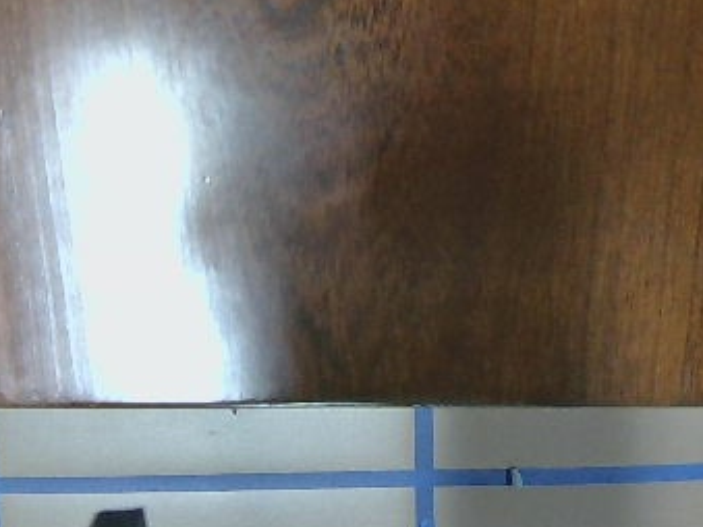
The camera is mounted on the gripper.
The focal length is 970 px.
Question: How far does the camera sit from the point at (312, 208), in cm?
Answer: about 29.0cm

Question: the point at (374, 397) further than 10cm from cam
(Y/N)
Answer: Y

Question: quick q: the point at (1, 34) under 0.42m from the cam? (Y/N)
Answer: Y

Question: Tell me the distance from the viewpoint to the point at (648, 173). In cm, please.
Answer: about 28.2cm

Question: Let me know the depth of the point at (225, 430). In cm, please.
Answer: about 55.0cm

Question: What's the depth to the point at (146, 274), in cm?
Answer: about 29.8cm

